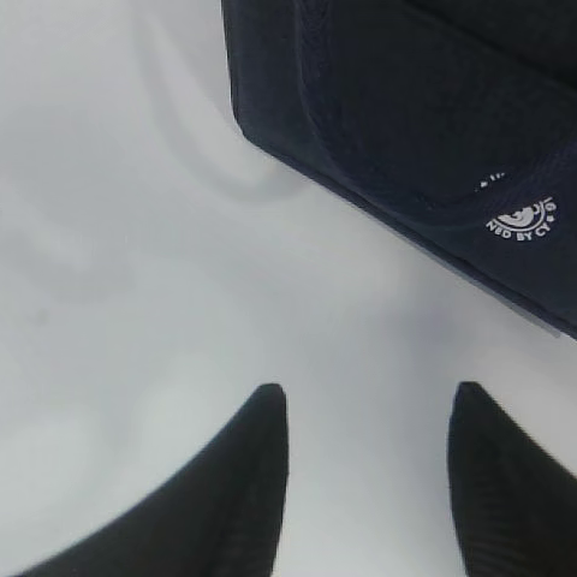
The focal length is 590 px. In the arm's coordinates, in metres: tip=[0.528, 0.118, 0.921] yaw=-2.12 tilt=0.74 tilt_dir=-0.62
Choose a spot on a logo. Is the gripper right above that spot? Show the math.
Logo: at (528, 225)
Spot straight below the gripper: (339, 475)
Offset right in the image ≈ 0.072 m
Offset up in the image ≈ 0.095 m
Image right, in the arm's axes = (cos(yaw), sin(yaw)) = (cos(-2.12), sin(-2.12)) = (-0.522, -0.853)
Image up, in the arm's axes = (-sin(yaw), cos(yaw)) = (0.853, -0.522)
Move = offset right * image right + offset up * image up = 0.072 * (-0.522, -0.853) + 0.095 * (0.853, -0.522) = (0.043, -0.111) m
New position = tip + move = (0.528, 0.118) + (0.043, -0.111) = (0.571, 0.007) m
Distance to move = sqrt(0.043^2 + (-0.111)^2) = 0.119 m
Lined up (within 0.02 m)? 0.119 >= 0.02, so no
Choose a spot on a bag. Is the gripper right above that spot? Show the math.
Bag: at (495, 95)
Spot straight below the gripper: (339, 475)
Offset right in the image ≈ 0.046 m
Offset up in the image ≈ 0.122 m
Image right, in the arm's axes = (cos(yaw), sin(yaw)) = (cos(-2.12), sin(-2.12)) = (-0.522, -0.853)
Image up, in the arm's axes = (-sin(yaw), cos(yaw)) = (0.853, -0.522)
Move = offset right * image right + offset up * image up = 0.046 * (-0.522, -0.853) + 0.122 * (0.853, -0.522) = (0.080, -0.103) m
New position = tip + move = (0.528, 0.118) + (0.080, -0.103) = (0.608, 0.015) m
Distance to move = sqrt(0.080^2 + (-0.103)^2) = 0.130 m
Lined up (within 0.02 m)? 0.130 >= 0.02, so no
